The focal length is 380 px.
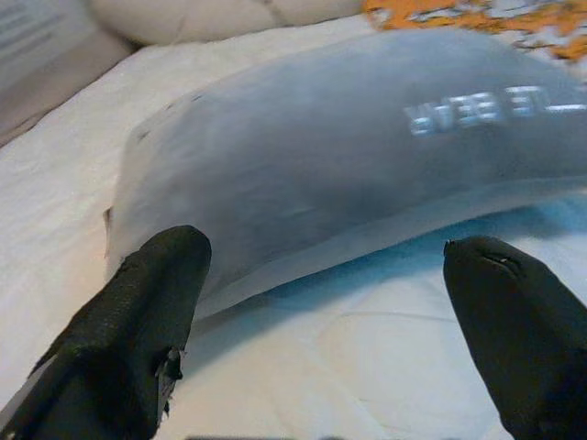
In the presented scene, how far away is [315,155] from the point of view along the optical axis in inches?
9.44

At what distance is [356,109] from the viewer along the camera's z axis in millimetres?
253

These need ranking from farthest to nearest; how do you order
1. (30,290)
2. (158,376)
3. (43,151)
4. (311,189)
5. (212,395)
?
(43,151) > (30,290) > (212,395) > (311,189) > (158,376)

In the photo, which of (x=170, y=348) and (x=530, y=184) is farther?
(x=530, y=184)

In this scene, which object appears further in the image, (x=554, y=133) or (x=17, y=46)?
(x=17, y=46)

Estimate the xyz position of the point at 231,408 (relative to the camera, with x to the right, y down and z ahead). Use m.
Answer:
(-0.046, 0.130, 0.258)

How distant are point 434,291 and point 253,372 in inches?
6.18

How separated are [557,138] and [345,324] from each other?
20.6 cm

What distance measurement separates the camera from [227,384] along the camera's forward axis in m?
0.27

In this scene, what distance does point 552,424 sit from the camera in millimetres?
62

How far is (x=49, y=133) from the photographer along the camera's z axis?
2.316 ft

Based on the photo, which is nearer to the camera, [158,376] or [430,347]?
[158,376]

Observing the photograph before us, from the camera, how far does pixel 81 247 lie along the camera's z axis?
16.17 inches

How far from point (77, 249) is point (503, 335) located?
43.9 cm

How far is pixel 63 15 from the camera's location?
94.7cm

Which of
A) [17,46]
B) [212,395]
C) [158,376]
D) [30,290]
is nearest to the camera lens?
[158,376]

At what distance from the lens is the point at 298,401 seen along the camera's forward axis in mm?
256

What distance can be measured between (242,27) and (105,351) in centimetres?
119.2

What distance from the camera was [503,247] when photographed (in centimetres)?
8.5

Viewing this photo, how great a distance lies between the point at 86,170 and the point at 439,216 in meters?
0.51

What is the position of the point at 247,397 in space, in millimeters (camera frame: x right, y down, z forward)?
(-35, 124, 262)

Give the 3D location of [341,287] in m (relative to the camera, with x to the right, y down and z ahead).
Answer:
(0.037, 0.056, 0.315)

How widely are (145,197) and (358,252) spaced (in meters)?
0.16
